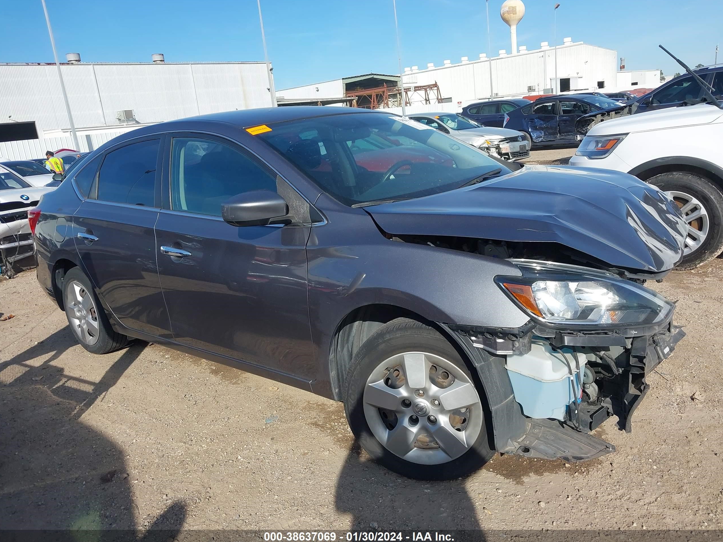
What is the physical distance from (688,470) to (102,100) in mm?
43027

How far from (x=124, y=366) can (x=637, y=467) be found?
12.2 feet

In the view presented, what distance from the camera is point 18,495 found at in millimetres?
2935

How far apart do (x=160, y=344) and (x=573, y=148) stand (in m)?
15.8

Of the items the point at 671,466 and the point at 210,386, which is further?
the point at 210,386

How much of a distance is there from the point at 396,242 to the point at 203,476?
5.39 ft

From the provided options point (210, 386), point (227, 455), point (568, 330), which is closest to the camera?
point (568, 330)

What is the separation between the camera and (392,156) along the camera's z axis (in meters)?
3.31

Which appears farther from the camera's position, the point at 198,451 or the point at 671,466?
the point at 198,451

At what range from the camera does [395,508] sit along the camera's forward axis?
251cm

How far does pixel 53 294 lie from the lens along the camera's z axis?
4737 millimetres

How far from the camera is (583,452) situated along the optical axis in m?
2.29

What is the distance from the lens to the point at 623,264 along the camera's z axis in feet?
7.43

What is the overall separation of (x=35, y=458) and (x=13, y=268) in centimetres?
626

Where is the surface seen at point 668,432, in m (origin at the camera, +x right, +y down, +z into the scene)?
(1.57, 0.83, 2.82)

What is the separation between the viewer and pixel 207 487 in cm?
284

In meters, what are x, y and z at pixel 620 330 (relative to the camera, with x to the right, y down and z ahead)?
(1.02, 0.23, 2.17)

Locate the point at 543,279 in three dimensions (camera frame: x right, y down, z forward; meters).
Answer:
(0.72, 0.03, 2.19)

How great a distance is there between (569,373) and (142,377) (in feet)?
10.5

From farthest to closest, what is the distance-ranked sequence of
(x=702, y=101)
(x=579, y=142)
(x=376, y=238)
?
(x=579, y=142) → (x=702, y=101) → (x=376, y=238)

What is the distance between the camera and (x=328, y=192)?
9.23 ft

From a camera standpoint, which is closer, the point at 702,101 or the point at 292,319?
the point at 292,319

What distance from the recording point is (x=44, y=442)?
11.3 ft
